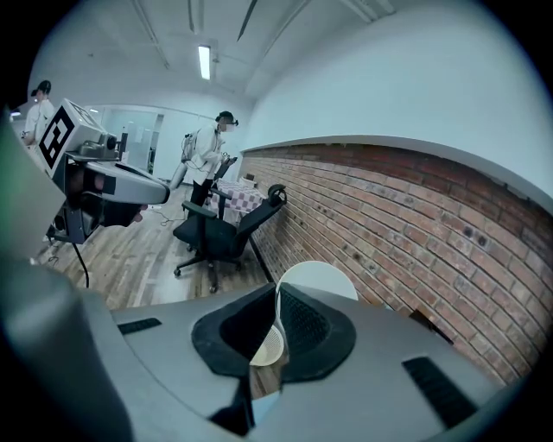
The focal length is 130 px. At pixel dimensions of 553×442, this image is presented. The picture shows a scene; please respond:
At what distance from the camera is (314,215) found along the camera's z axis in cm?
92.3

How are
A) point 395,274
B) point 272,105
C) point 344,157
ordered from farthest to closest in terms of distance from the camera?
point 272,105
point 344,157
point 395,274

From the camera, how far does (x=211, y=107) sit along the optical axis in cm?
277.5

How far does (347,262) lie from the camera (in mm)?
655

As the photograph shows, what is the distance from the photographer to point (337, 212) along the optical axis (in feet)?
2.507

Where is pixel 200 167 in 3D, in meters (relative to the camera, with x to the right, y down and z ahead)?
(-0.966, -0.642, 1.416)

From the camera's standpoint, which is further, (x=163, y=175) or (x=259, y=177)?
(x=163, y=175)

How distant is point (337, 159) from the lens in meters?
0.799

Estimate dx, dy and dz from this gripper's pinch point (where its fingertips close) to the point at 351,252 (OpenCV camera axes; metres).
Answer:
(0.400, 0.126, 0.542)

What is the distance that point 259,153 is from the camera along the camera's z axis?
7.500 feet

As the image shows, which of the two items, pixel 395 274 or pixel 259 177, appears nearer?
pixel 395 274

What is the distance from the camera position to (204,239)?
0.873 metres

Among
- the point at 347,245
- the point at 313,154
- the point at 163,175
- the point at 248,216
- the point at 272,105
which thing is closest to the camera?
the point at 347,245

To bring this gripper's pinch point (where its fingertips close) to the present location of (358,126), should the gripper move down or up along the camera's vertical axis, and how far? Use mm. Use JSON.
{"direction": "up", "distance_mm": 537}

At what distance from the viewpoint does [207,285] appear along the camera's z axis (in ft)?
3.416

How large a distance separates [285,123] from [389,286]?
5.367ft

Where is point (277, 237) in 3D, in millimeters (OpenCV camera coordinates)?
(-12, 187, 1325)

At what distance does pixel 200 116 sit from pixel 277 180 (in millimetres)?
3520

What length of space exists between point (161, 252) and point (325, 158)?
1.839m

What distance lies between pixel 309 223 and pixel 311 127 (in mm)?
738

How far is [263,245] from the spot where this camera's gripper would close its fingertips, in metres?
1.535

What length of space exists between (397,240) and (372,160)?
1.435ft

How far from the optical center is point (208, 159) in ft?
4.564

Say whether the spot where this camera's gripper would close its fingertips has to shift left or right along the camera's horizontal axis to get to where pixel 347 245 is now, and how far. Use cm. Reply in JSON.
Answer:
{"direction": "right", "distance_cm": 39.2}

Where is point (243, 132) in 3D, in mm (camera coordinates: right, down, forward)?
(-1069, -2614, 3416)

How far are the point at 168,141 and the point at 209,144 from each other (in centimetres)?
296.6

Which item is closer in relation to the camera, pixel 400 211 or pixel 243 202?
pixel 400 211
